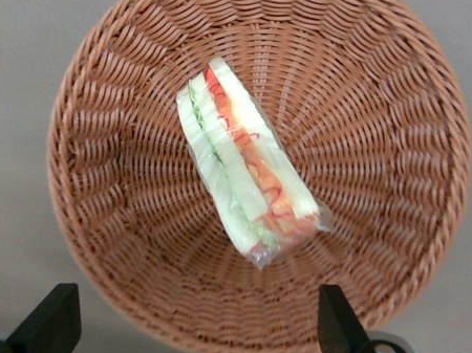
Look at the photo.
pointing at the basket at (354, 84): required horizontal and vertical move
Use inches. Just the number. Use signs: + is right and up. [+4.1, +3.3]
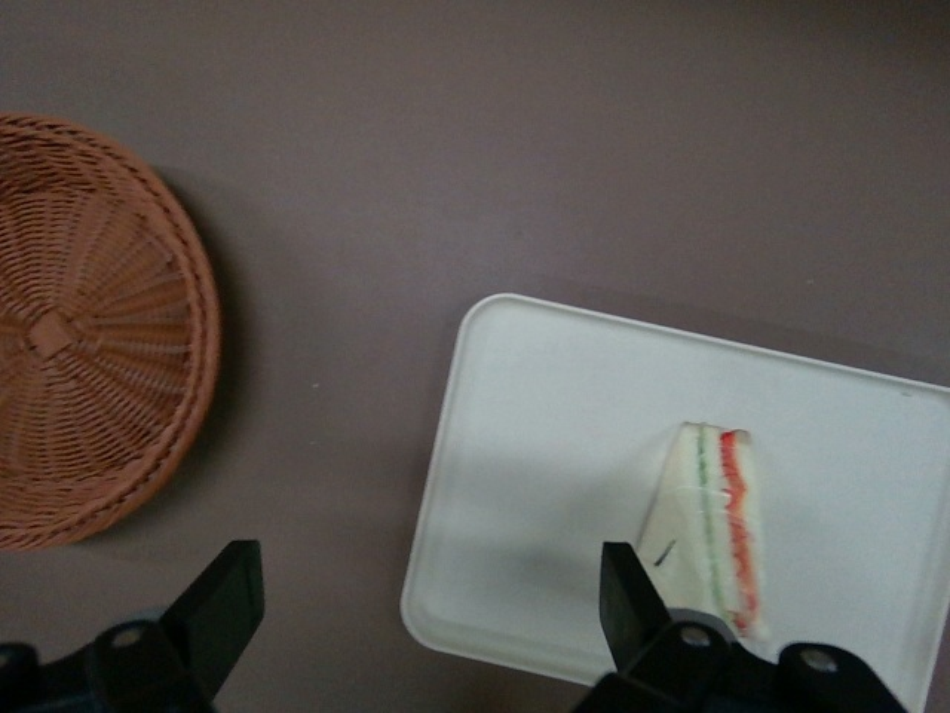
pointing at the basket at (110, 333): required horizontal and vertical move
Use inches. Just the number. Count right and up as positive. [-10.1, +1.2]
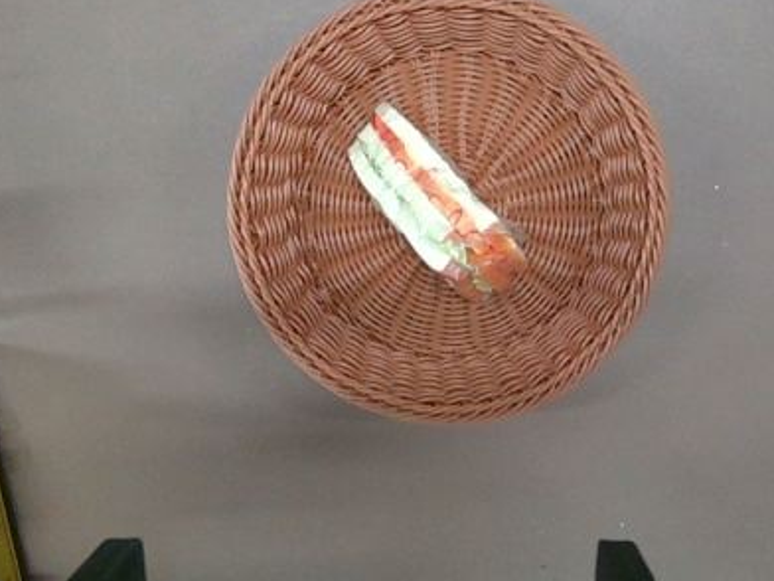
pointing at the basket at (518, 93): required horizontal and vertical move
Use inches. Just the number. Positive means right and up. [+2.9, +5.4]
